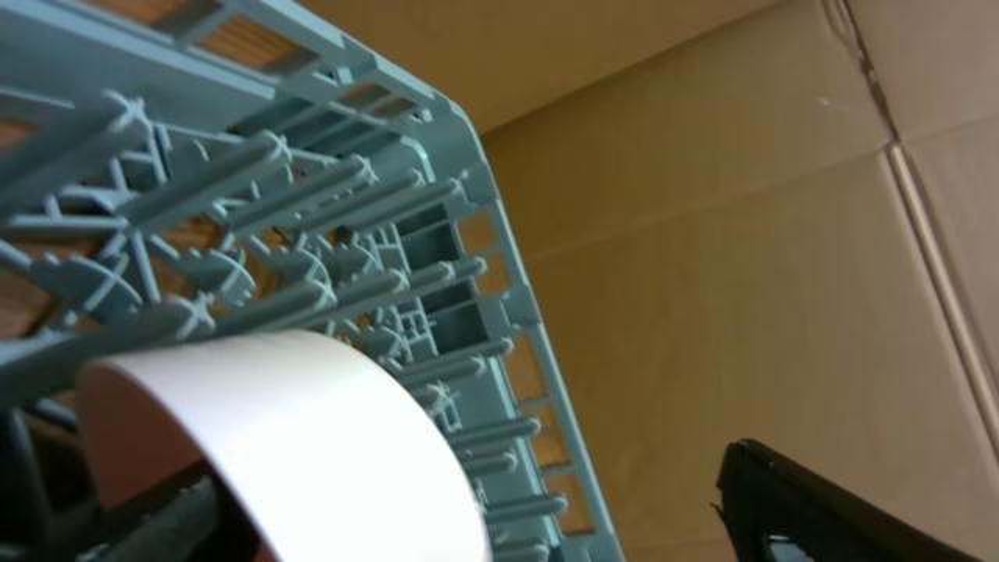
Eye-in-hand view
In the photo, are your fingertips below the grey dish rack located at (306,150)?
Yes.
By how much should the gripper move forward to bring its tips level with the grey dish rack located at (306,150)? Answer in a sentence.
The approach depth from the fingertips to the grey dish rack located at (306,150) is about 9.0 inches.
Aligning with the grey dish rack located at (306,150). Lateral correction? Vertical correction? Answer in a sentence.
In its own frame, the gripper should go toward the grey dish rack located at (306,150) by 4.4 inches to the left and 0.6 inches up.
